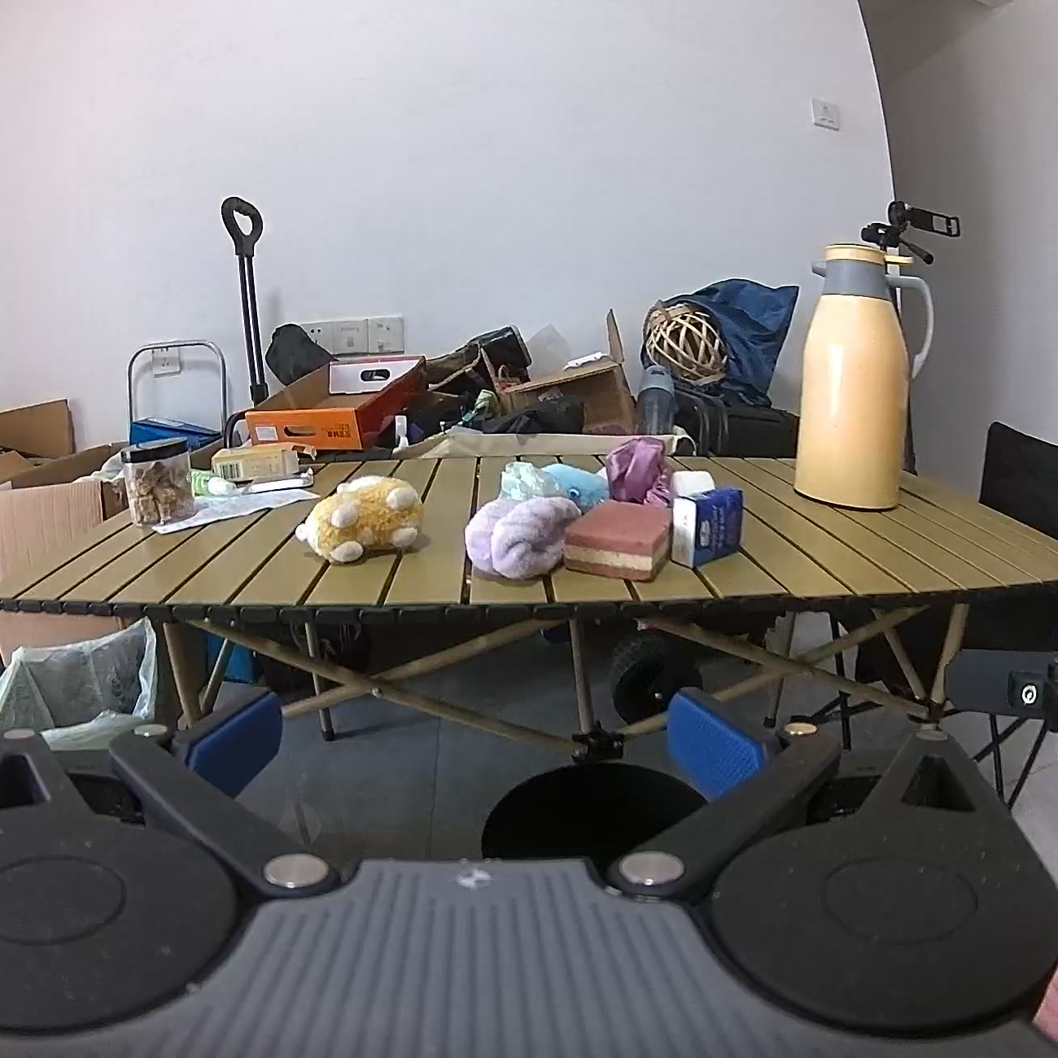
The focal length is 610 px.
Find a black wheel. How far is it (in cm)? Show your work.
Location: (649, 666)
Endpoints: (609, 686), (697, 657)
Span in the image = √((697 - 609)² + (686 - 657)²) = 93 px
Real span ≈ 16.0 cm
Distance = focal length × real span / span in the image = 610 × 16.0 / 93 = 104.9 cm
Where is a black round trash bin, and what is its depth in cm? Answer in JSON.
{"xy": [582, 810], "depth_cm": 57.5}
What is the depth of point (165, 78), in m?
1.148
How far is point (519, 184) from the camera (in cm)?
129.0
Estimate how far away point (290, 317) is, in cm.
138.3
